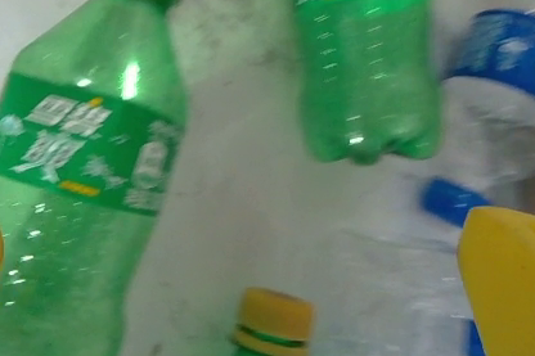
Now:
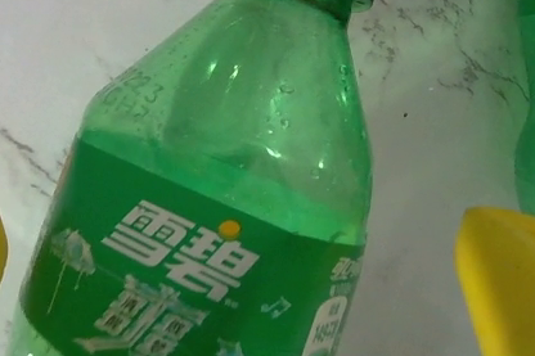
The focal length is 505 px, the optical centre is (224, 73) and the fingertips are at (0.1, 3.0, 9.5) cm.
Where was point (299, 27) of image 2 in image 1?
[137, 12]
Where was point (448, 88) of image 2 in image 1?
[256, 65]
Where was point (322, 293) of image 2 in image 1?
[146, 136]
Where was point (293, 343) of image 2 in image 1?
[131, 160]
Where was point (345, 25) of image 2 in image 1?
[164, 12]
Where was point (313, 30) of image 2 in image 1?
[145, 14]
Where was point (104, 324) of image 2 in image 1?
[28, 157]
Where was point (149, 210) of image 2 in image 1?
[53, 98]
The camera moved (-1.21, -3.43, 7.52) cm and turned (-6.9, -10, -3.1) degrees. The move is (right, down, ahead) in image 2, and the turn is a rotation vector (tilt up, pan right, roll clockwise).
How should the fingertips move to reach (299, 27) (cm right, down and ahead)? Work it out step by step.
Match in image 1: (137, 12)
Lens distortion: small
Without the rotation = (137, 12) rotated by (6.9, 10, 3.1) degrees = (230, -52)
Shift in y = -52 - 27 = -79 px
Pixels from centre = -52 - 73 = -125 px
Depth = (focal length · move down - pixels from centre · move ahead) / shift = (505 · (-3.43) - (-125) · 7.52) / (-79) = (-1732.15 - (-940)) / (-79) = -792.15 / (-79) = 10.0 cm
Right of the camera = (x - centre x) · depth / focal length = (299 - 224) · 10.0 / 505 = 1.5 cm
Down from the camera = (y - centre y) · depth / focal length = (27 - 73) · 10.0 / 505 = -0.9 cm
From the fingertips = (right, down, depth) - fingertips = (1.5, -0.9, 10.0) - (0.1, 3.0, 9.5) = (1.4, -3.9, 0.5) cm
Between the fingers? no
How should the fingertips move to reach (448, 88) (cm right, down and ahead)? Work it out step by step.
Match in image 1: (256, 65)
Lens distortion: small
Without the rotation = (256, 65) rotated by (6.9, 10, 3.1) degrees = (349, 7)
Shift in x = 349 - 448 = -99 px
Pixels from centre = 349 - 224 = 125 px
Depth = (focal length · move right - pixels from centre · move ahead) / shift = (505 · (-1.21) - 125 · 7.52) / (-99) = (-611.05 - 940) / (-99) = -1551.05 / (-99) = 15.7 cm
Right of the camera = (x - centre x) · depth / focal length = (448 - 224) · 15.7 / 505 = 7.0 cm
Down from the camera = (y - centre y) · depth / focal length = (88 - 73) · 15.7 / 505 = 0.5 cm
From the fingertips = (right, down, depth) - fingertips = (7.0, 0.5, 15.7) - (0.1, 3.0, 9.5) = (6.9, -2.5, 6.2) cm
Between the fingers? no
